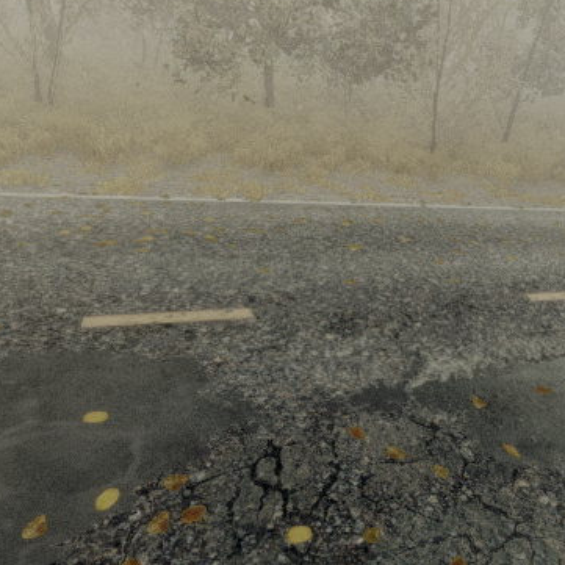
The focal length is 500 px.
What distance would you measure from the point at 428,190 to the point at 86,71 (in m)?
11.2

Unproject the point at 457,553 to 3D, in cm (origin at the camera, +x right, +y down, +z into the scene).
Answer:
(111, 171, 303)

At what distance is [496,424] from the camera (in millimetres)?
3979

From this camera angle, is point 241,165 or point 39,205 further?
point 241,165

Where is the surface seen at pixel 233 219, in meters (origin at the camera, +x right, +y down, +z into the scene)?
(-0.65, -0.92, 7.51)

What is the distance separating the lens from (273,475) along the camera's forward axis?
3496 mm

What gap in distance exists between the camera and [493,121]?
63.5 ft

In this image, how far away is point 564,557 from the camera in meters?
3.01

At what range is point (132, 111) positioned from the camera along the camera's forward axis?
1320 centimetres

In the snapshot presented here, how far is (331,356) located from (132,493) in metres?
2.00

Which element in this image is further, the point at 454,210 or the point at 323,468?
the point at 454,210

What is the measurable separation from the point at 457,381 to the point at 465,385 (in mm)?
84

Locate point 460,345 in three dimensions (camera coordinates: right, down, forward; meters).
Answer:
(1.85, 0.64, 4.93)

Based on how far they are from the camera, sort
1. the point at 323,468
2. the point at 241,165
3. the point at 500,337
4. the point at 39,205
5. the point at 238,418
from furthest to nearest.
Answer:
the point at 241,165, the point at 39,205, the point at 500,337, the point at 238,418, the point at 323,468

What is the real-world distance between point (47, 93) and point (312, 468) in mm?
12740

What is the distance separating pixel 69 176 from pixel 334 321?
20.0 ft

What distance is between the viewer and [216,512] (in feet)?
10.7

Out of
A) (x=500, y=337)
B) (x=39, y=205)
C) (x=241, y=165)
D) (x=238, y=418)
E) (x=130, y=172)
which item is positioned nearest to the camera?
(x=238, y=418)

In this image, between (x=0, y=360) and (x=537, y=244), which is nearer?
(x=0, y=360)

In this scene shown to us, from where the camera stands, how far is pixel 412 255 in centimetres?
680

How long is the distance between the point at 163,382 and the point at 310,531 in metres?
1.72

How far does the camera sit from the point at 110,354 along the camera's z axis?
178 inches

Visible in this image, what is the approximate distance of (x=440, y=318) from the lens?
535 centimetres
